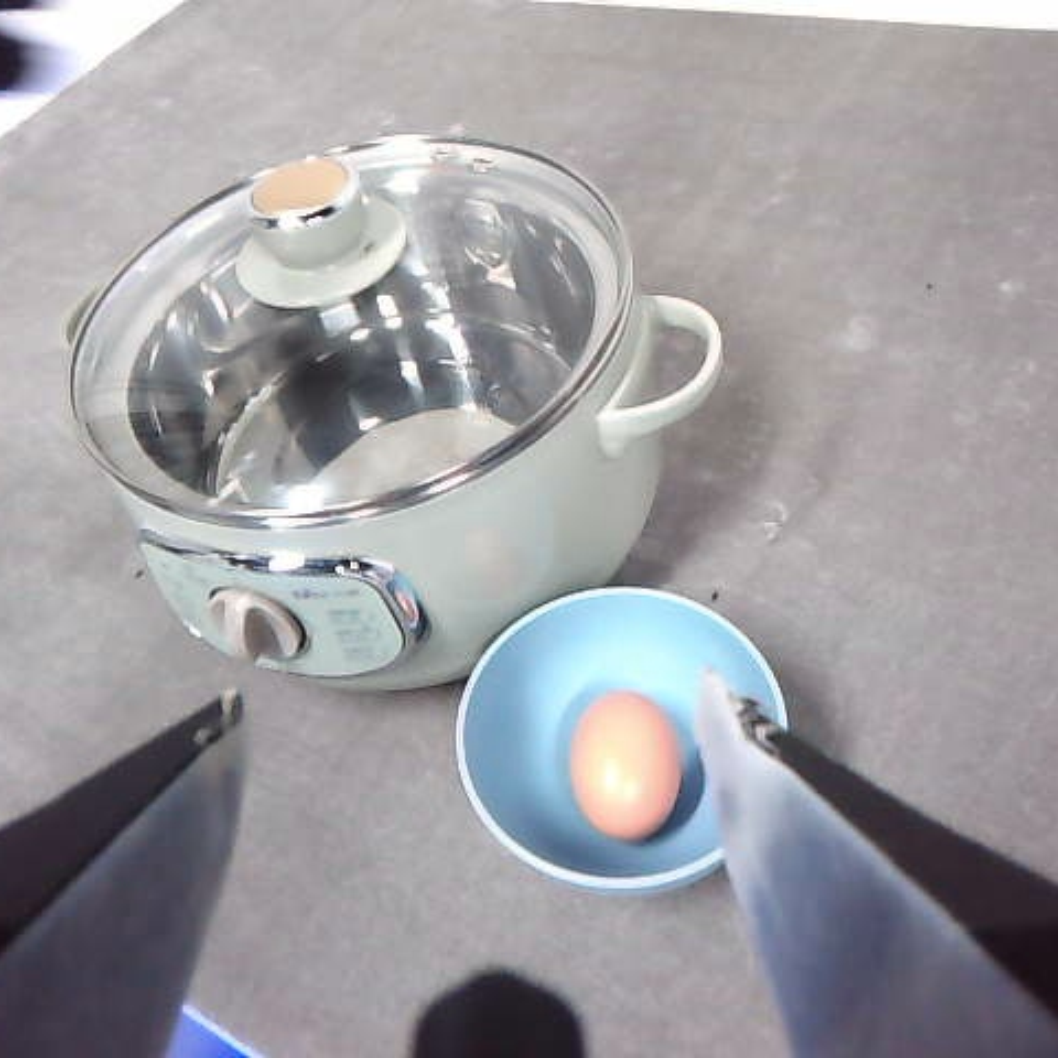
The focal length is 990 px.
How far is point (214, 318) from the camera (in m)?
0.47
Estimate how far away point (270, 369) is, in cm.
49.8
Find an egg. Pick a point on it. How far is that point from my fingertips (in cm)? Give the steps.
Where the fingertips would meet: at (481, 717), depth: about 13.4 cm
Egg: at (622, 765), depth: about 36.8 cm
Ahead = object depth - fingertip depth = 36.8 - 13.4 = 23.4 cm
Right of the fingertips: about 5.2 cm
Down from the fingertips: about 6.3 cm
Straight-line distance = sqrt(ahead^2 + right^2 + down^2) = sqrt(23.4^2 + 5.2^2 + 6.3^2) = 24.8 cm
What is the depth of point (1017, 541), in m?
0.44
